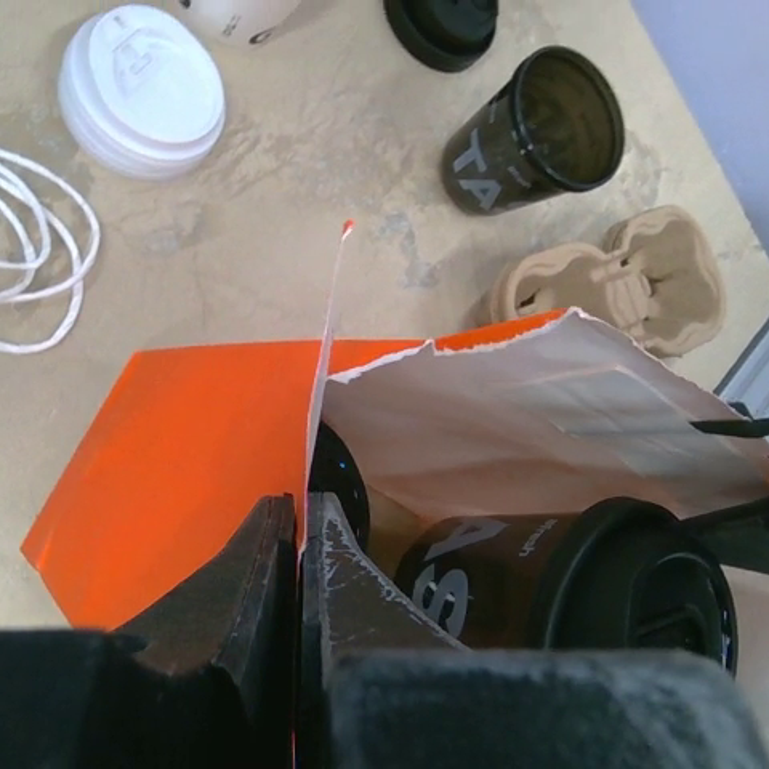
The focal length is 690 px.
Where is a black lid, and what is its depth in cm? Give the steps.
Position in the image: (447, 44)
Edge pixels: (396, 36), (494, 36)
Size in pixels = 494 − 396 = 98 px
True size ≈ 7.1 cm
Distance = focal length × true size ÷ size in pixels = 690 × 7.1 ÷ 98 = 50.0 cm
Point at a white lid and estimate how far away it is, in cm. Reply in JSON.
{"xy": [154, 71], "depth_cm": 37.2}
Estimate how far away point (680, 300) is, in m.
0.53
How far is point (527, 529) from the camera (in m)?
0.23
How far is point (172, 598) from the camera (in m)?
0.09
